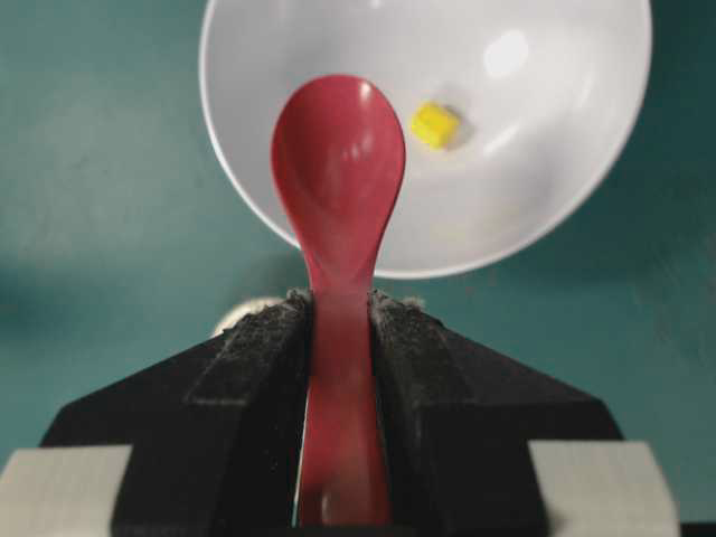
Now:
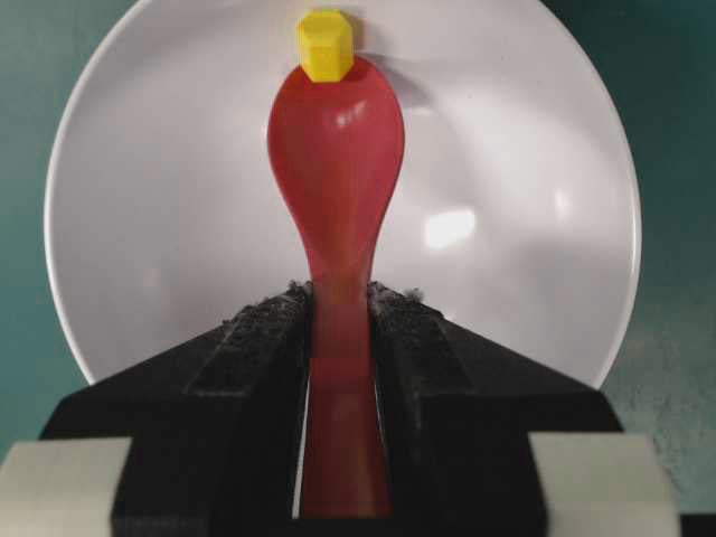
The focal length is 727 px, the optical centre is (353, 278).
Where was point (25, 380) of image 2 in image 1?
[142, 211]
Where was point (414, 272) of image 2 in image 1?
[479, 80]
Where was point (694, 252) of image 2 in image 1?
out of view
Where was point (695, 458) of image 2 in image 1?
out of view
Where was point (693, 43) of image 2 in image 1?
out of view
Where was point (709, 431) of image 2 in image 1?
out of view
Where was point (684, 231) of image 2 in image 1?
out of view
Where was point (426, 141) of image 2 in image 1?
out of view
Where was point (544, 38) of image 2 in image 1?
out of view
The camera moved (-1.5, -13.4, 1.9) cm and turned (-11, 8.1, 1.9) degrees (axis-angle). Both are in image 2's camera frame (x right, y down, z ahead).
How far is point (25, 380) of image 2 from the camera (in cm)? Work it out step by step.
In image 1: (142, 211)
Lens distortion: small
With the camera's turn undone = (142, 211) rotated by (11, -8.1, -1.9) degrees = (9, 67)
Disparity in y = 67 - 380 = -313 px
Pixels from centre = 67 - 278 = -211 px
Depth = (focal length × move down - pixels from centre × move ahead) / disparity = (727 × (-13.4) - (-211) × 1.9) / (-313) = (-9741.8 - (-400.9)) / (-313) = -9340.9 / (-313) = 29.8 cm
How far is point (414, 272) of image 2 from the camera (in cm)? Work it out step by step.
In image 1: (479, 80)
Lens distortion: small
With the camera's turn undone = (479, 80) rotated by (11, -8.1, -1.9) degrees = (371, -79)
Disparity in y = -79 - 272 = -351 px
Pixels from centre = -79 - 278 = -357 px
Depth = (focal length × move down - pixels from centre × move ahead) / disparity = (727 × (-13.4) - (-357) × 1.9) / (-351) = (-9741.8 - (-678.3)) / (-351) = -9063.5 / (-351) = 25.8 cm
